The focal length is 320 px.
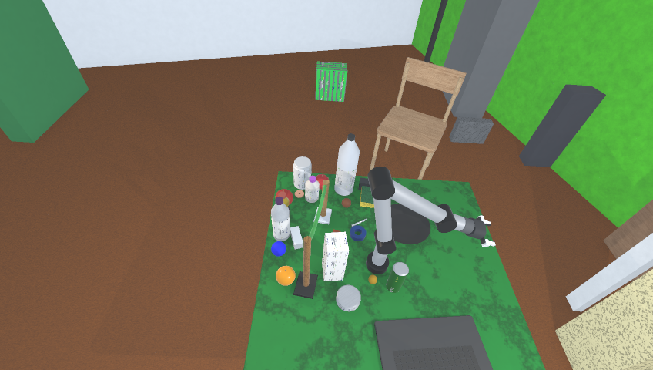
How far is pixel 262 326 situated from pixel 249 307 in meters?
0.841

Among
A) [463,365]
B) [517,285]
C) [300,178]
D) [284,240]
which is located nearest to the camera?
[463,365]

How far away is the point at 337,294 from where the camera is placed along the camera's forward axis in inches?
43.71

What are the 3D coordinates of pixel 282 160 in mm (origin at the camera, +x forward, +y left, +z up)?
(2703, 368, 205)

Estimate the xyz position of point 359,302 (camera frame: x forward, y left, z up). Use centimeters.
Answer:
(109.6, -11.2, -40.3)

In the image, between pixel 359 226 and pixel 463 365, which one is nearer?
pixel 463 365

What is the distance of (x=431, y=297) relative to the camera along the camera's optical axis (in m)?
1.160

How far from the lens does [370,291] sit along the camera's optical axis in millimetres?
1160

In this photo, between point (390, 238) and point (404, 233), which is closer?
point (390, 238)

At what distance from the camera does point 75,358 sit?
159.6 centimetres

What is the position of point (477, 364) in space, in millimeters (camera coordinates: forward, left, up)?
(1001, -474, -564)

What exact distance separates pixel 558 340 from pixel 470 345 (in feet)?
3.929

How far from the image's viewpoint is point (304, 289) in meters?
1.134

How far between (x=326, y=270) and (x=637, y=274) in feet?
5.369

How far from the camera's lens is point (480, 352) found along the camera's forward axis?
40.45 inches

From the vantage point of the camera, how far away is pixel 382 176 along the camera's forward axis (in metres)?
0.876

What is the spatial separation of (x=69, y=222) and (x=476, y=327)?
2484 millimetres

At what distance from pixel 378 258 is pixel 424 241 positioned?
0.905ft

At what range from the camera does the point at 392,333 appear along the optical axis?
105.2 centimetres

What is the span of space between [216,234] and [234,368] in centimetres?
84.8

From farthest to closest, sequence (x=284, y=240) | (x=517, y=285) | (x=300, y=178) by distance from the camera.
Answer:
(x=517, y=285) > (x=300, y=178) > (x=284, y=240)

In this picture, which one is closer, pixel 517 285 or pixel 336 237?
pixel 336 237

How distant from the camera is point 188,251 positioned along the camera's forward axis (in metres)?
2.050
